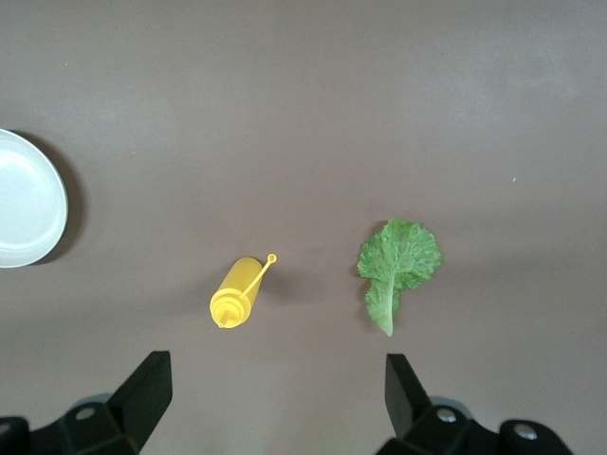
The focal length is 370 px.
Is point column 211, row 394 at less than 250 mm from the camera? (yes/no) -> no
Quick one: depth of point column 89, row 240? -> Its depth is about 549 mm.
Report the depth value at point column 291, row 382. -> 602 mm, roughly.
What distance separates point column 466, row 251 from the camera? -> Roughly 560 mm.
